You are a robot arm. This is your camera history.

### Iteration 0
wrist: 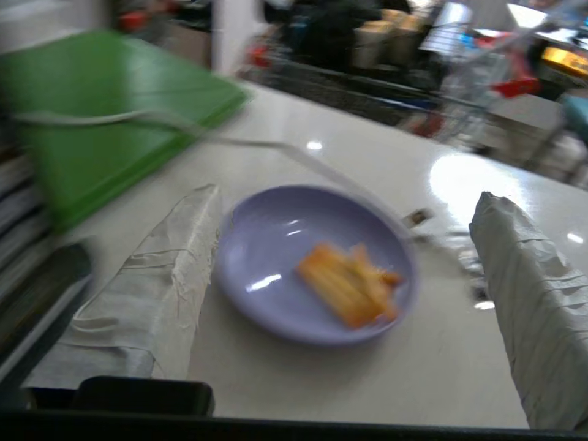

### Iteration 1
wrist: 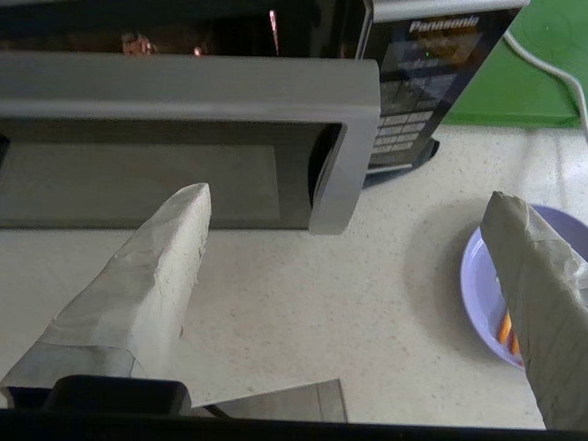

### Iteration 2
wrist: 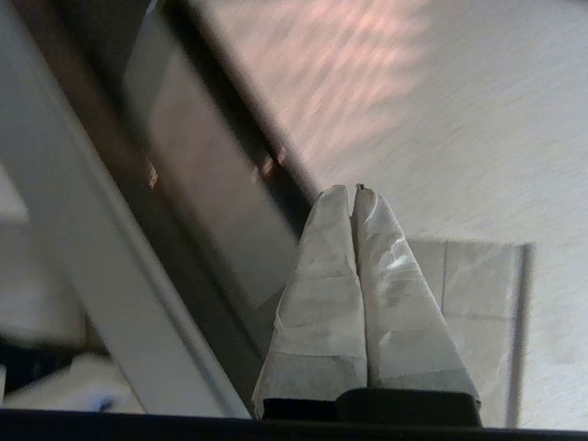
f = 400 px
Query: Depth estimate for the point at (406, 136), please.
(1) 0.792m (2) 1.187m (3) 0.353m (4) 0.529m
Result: (3) 0.353m
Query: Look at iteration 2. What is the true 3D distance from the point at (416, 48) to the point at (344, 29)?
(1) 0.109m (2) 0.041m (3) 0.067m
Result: (3) 0.067m
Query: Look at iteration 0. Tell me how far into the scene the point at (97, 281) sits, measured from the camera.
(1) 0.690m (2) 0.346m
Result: (2) 0.346m
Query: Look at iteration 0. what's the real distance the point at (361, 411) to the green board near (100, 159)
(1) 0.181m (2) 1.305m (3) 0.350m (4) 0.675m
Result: (3) 0.350m
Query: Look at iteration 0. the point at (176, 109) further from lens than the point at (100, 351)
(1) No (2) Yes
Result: (2) Yes
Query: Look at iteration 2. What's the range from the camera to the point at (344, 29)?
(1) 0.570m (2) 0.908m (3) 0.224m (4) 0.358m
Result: (4) 0.358m
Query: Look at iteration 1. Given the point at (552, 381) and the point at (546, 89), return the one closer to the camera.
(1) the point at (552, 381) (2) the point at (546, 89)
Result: (1) the point at (552, 381)
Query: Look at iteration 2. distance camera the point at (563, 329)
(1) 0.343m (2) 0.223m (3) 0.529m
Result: (1) 0.343m
